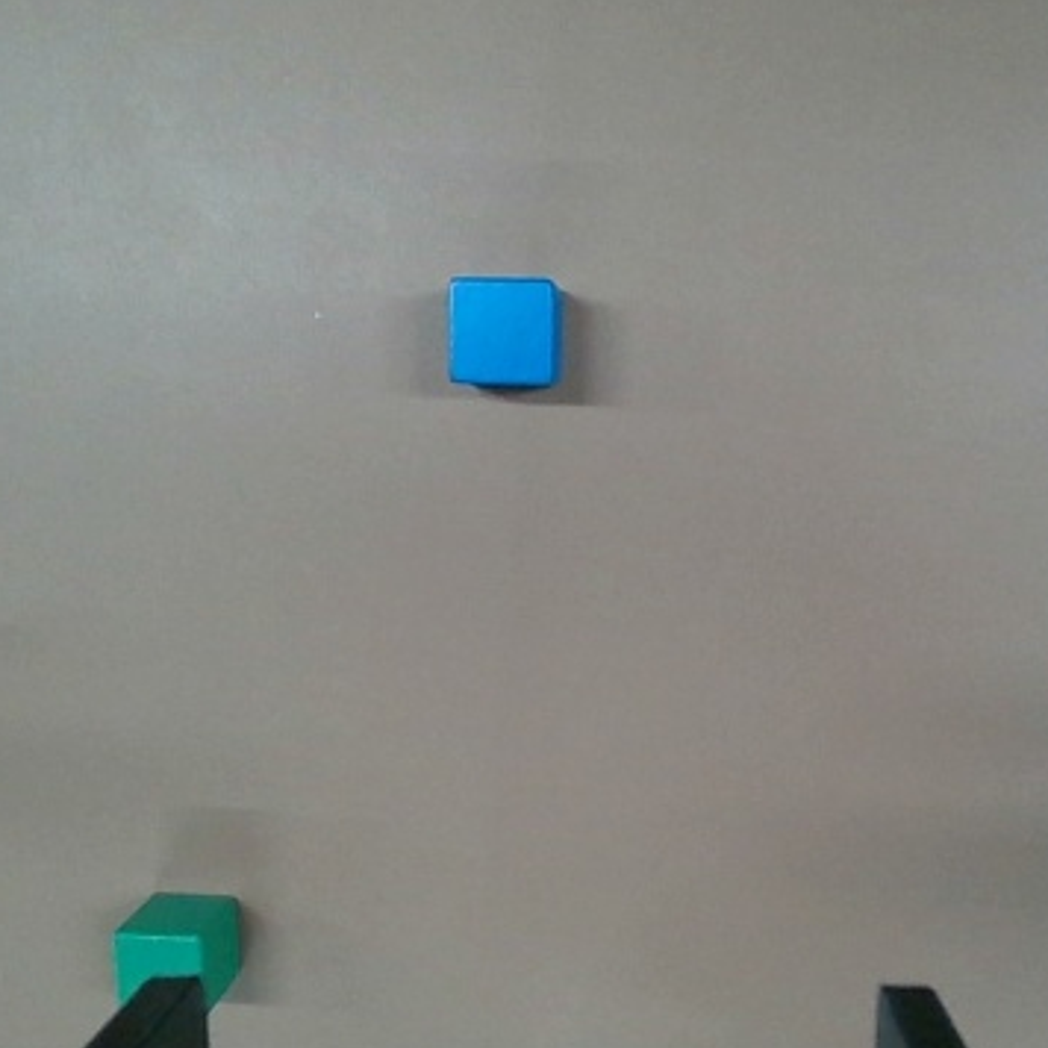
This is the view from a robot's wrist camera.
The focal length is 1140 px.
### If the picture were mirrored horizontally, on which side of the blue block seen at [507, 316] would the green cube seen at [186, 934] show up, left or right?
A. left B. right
B.

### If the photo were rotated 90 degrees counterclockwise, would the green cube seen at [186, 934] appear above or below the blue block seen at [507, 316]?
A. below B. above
A.

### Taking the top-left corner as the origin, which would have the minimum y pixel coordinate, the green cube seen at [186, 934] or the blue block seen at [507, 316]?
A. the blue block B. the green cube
A.

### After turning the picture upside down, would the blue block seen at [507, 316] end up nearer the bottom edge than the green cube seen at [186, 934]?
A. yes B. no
A.

